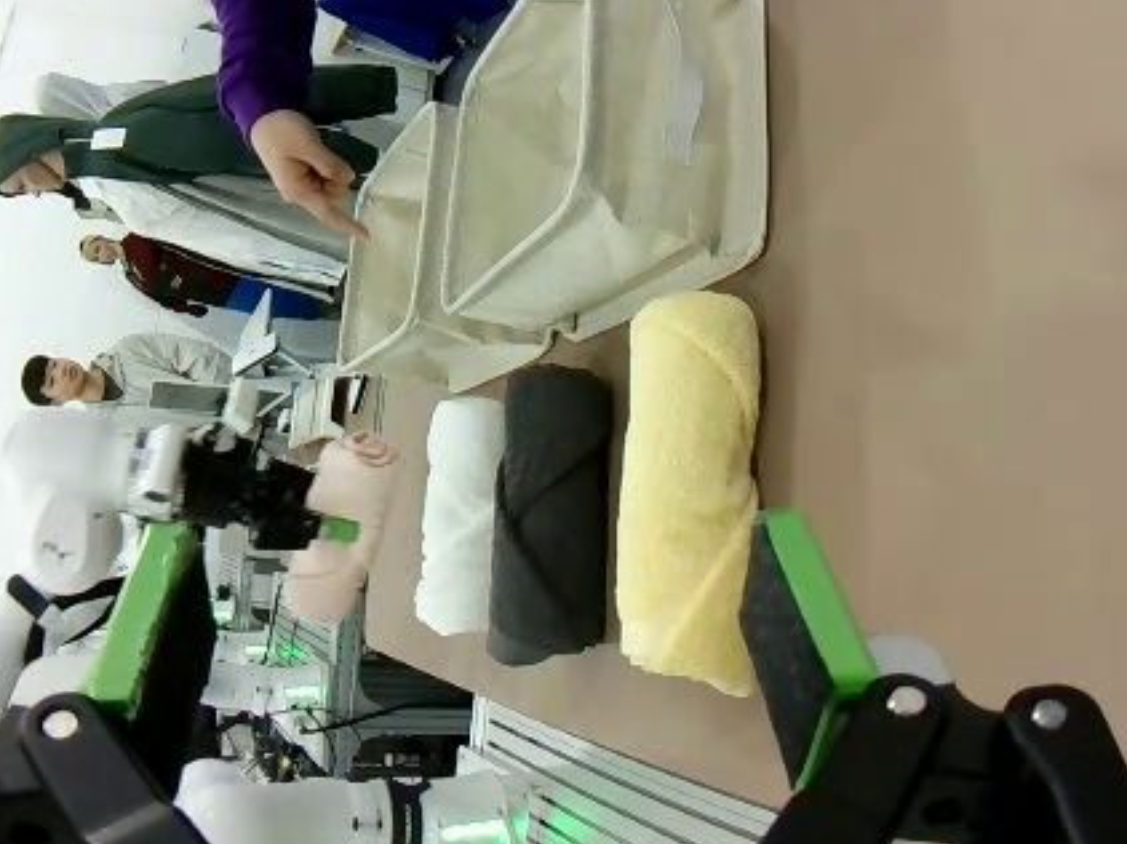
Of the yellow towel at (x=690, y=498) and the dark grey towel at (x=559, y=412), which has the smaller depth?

The yellow towel is in front.

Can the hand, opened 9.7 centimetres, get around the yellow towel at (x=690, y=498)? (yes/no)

yes

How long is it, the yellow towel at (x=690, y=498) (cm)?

I'd put the yellow towel at (x=690, y=498) at 21.5 centimetres.

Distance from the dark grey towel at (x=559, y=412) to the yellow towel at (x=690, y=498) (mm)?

Roughly 197 millimetres in a straight line.

